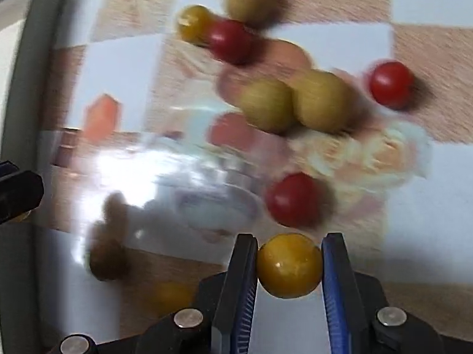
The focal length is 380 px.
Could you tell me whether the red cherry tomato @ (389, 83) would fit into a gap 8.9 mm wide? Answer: No
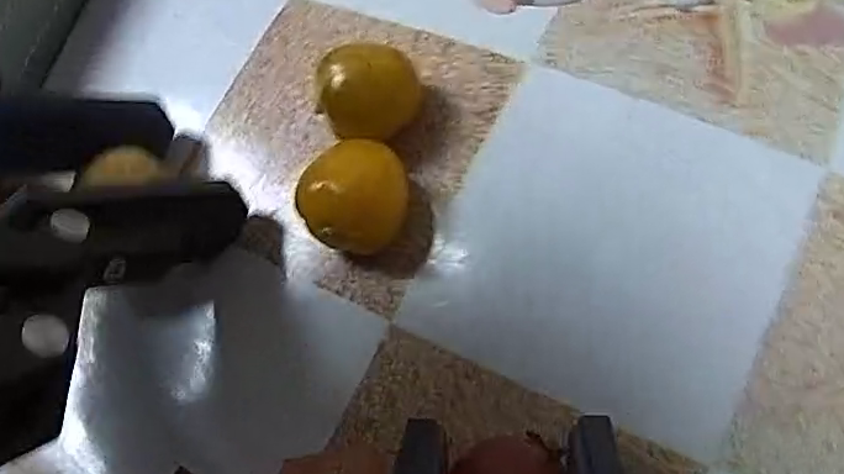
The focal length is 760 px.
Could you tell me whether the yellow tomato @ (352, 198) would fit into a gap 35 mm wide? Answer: Yes
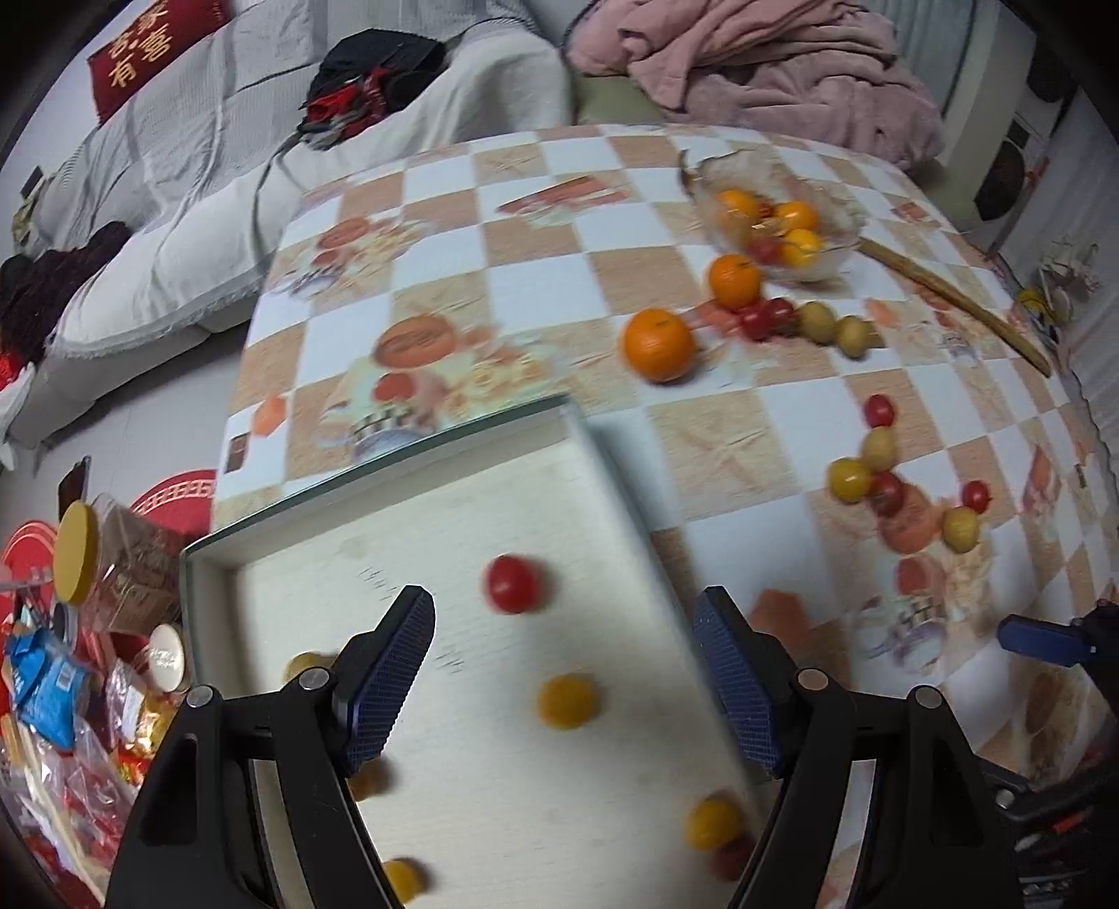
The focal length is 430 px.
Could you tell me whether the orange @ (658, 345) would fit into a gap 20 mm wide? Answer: No
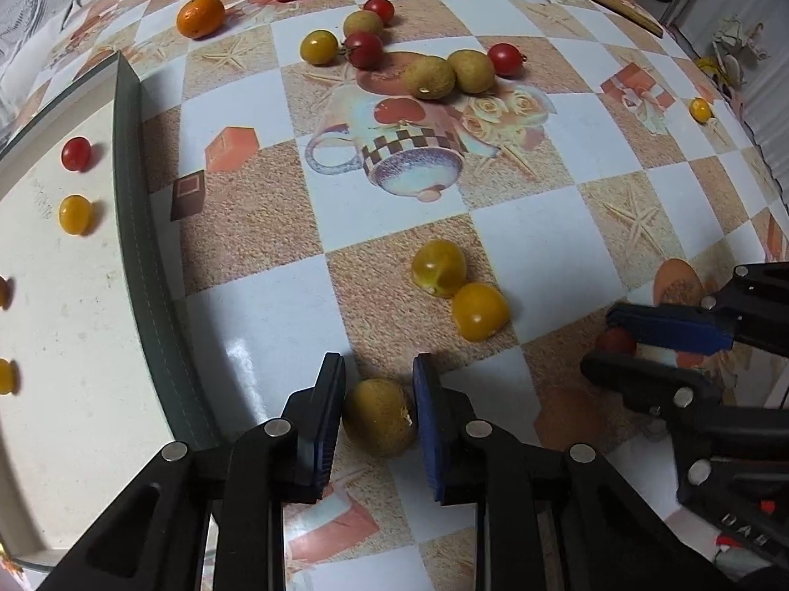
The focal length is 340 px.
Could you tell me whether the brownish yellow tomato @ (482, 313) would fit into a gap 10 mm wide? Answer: No
